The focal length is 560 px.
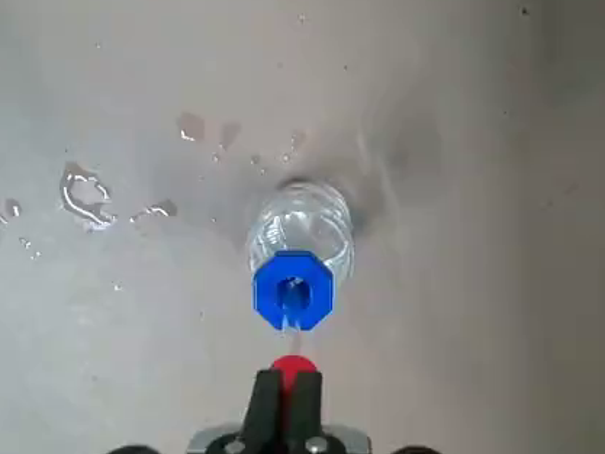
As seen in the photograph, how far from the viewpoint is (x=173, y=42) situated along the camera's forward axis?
0.318 metres

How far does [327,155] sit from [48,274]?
0.638ft

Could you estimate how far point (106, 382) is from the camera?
38.5cm

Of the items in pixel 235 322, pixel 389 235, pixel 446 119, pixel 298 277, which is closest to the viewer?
pixel 298 277

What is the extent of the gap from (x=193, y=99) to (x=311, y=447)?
25.5cm

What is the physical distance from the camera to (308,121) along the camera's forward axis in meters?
0.325

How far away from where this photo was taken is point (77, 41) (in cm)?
32.2

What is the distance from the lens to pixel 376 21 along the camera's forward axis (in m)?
0.306

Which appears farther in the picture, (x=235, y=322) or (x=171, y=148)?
(x=235, y=322)

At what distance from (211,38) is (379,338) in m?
0.210

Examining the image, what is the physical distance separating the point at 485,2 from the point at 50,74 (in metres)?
0.252

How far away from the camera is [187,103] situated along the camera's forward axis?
0.327 m

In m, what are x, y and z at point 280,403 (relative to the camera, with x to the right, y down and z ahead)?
(-0.005, 0.041, 0.131)

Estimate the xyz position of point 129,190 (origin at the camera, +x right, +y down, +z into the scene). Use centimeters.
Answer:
(-10.5, -2.2, 34.5)

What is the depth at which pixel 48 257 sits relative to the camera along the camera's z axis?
14.25 inches

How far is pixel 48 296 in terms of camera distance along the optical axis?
0.370 m

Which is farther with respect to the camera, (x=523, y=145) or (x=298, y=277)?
(x=523, y=145)

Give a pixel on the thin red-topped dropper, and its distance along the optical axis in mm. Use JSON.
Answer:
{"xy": [289, 370], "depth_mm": 148}
